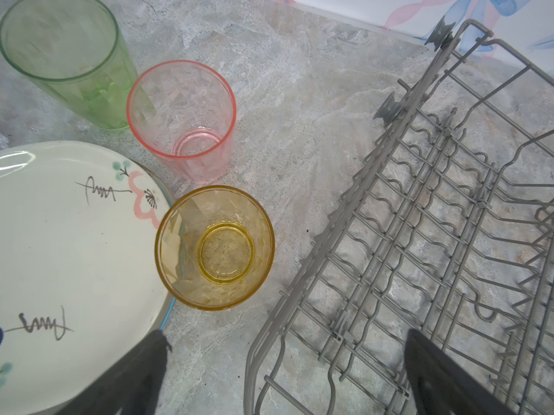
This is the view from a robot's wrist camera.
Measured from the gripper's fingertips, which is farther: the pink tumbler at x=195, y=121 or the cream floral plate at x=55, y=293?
the pink tumbler
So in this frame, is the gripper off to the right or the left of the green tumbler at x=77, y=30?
right
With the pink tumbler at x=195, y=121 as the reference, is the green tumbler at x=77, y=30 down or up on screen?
up
